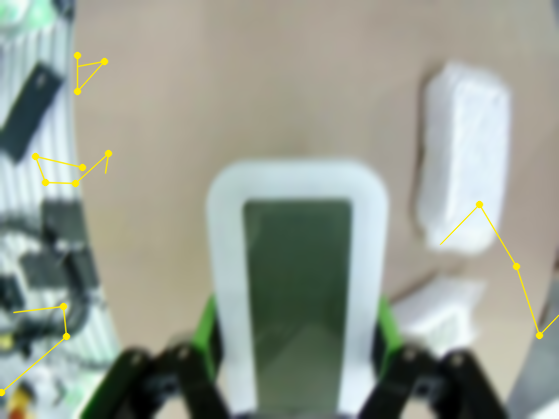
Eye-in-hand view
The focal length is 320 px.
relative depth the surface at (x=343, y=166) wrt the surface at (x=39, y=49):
-228 mm
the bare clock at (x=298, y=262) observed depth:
110 mm
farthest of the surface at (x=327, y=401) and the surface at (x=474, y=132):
The surface at (x=474, y=132)
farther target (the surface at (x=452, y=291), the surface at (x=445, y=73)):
The surface at (x=452, y=291)
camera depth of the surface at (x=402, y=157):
279 mm
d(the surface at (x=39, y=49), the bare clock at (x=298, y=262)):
509 mm
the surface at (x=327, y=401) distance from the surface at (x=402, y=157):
229 mm
